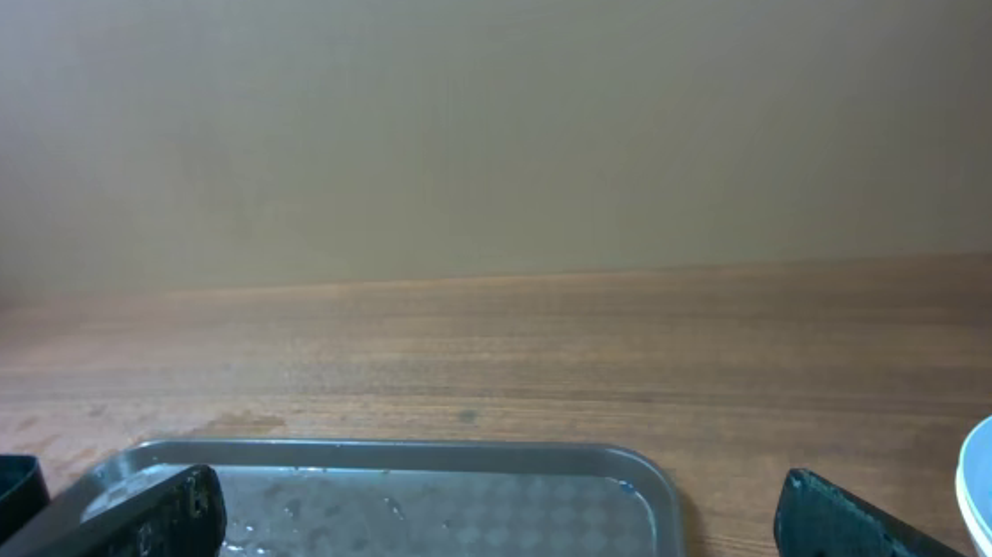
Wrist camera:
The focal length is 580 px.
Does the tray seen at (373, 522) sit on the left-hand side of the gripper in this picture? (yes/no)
Yes.

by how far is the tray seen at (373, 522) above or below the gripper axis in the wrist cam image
Down by 0.199m.

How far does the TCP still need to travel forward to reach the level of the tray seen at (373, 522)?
Roughly 0.179m.

